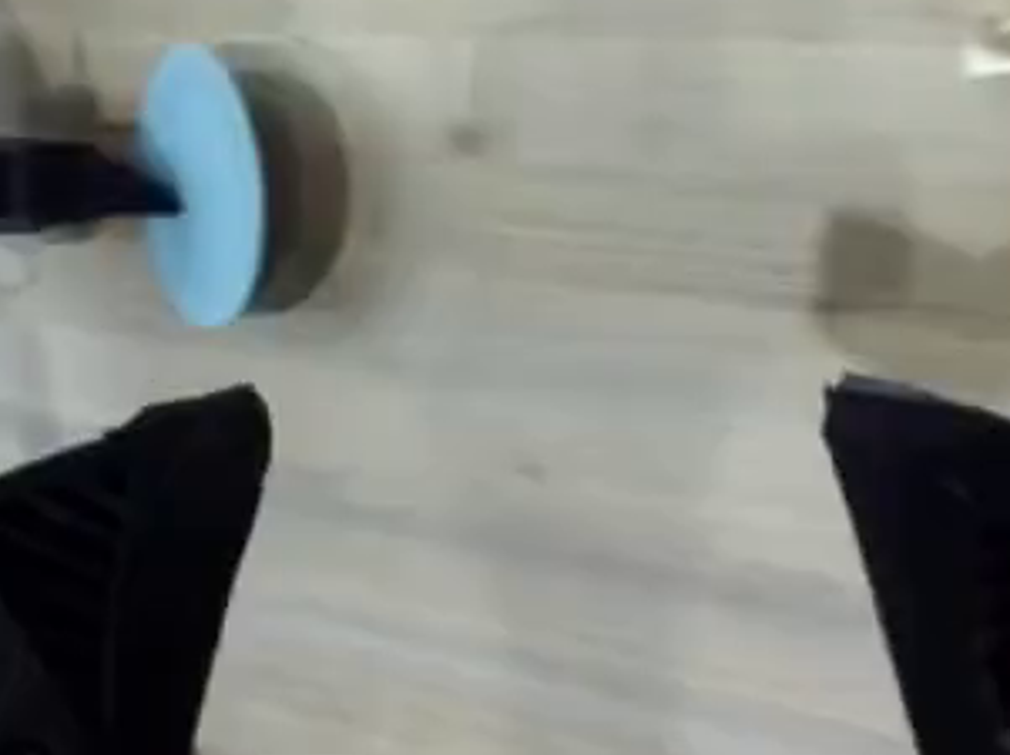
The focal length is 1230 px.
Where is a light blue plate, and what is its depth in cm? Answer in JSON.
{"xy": [199, 142], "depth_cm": 50.5}
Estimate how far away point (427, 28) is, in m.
0.469
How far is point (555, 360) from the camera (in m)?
0.464
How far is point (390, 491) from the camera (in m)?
0.509
